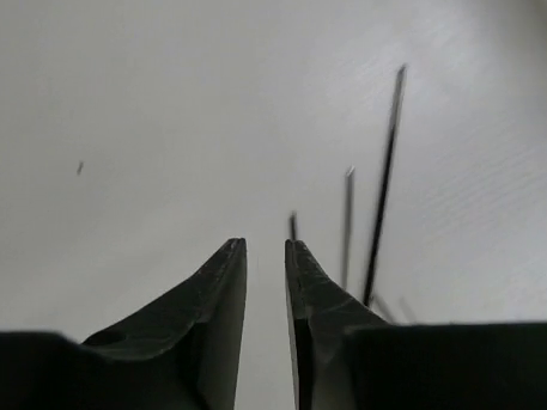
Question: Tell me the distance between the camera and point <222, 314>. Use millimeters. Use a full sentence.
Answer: From where the picture was taken, point <222, 314> is about 101 millimeters away.

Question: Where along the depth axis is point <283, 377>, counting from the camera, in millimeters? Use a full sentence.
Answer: The estimated depth of point <283, 377> from the camera is 322 millimeters.

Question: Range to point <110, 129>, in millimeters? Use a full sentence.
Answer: The picture puts point <110, 129> at a depth of 322 millimeters.

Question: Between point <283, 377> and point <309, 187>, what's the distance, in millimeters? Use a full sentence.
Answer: Point <283, 377> and point <309, 187> are 131 millimeters apart.

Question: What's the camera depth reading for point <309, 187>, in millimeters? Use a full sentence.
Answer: Point <309, 187> has a depth from the camera of 316 millimeters.

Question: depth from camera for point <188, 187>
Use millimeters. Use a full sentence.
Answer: As far as I can tell, point <188, 187> is 321 millimeters from the camera.

